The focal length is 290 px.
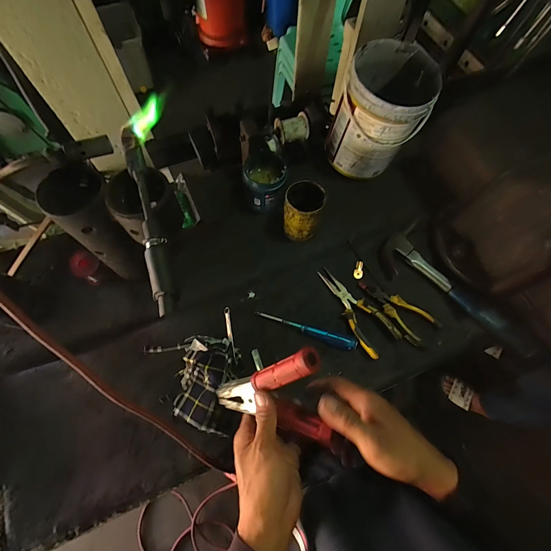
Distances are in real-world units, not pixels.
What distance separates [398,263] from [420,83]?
1.174ft

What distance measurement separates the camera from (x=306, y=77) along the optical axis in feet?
3.434

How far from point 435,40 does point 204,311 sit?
131.8 cm

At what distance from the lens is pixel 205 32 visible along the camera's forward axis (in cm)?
66.7

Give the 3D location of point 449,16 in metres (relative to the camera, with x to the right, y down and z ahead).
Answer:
(0.632, -0.944, 1.071)

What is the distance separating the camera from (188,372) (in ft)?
1.772

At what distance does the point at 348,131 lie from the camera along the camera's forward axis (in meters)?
0.608

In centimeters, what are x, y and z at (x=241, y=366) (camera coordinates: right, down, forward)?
(-6.3, 16.9, 54.7)

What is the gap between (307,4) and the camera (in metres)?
0.861

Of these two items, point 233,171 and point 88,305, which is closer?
point 88,305

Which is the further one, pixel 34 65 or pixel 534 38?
pixel 534 38

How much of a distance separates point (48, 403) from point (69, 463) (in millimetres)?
109

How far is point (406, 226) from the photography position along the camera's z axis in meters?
0.638

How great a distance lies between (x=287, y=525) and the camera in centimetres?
29.5

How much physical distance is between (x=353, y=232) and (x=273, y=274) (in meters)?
0.201

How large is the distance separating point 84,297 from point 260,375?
44.5 cm

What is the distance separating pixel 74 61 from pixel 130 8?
6.737ft

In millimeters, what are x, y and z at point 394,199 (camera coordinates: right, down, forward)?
(277, -178, 686)

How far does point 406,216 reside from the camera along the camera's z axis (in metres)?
0.660

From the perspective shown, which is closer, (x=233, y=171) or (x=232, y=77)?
(x=233, y=171)

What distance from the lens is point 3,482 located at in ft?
1.554

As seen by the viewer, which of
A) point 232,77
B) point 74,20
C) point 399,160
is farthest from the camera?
point 232,77

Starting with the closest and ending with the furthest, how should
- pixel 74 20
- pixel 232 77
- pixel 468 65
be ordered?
1. pixel 74 20
2. pixel 468 65
3. pixel 232 77
